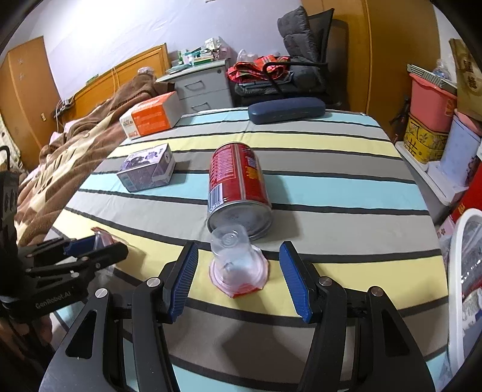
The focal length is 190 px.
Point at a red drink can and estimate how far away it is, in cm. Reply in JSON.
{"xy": [238, 196], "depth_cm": 12.3}
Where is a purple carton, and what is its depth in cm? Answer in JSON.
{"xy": [146, 169], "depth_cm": 20.8}
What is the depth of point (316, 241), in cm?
14.1
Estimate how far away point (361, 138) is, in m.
0.231
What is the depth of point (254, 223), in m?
0.137
